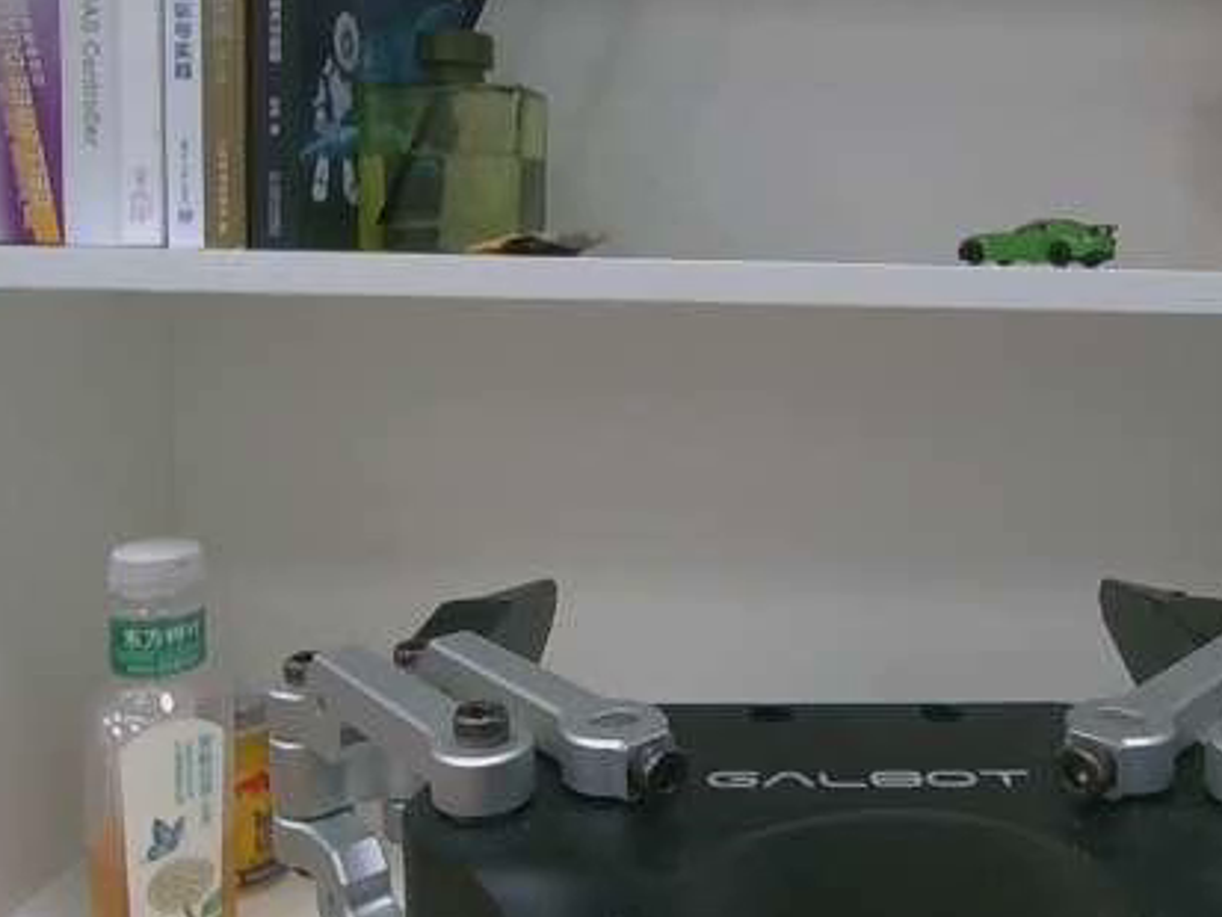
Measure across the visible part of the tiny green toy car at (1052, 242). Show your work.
True span ≈ 7.9 cm
Edges: (963, 241), (1117, 244)
Span in the image = √((1117 − 963)² + (244 − 241)²) = 154 px
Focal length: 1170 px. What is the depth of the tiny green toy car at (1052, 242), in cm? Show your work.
Distance from the camera = focal length × true span ÷ span in the image = 1170 × 7.9 ÷ 154 = 60.0 cm
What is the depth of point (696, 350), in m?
0.746
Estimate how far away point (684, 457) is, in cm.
75.0
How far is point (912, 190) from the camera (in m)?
0.738
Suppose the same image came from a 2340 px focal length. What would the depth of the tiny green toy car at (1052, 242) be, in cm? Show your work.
Distance from the camera = focal length × true span ÷ span in the image = 2340 × 7.9 ÷ 154 = 120.0 cm
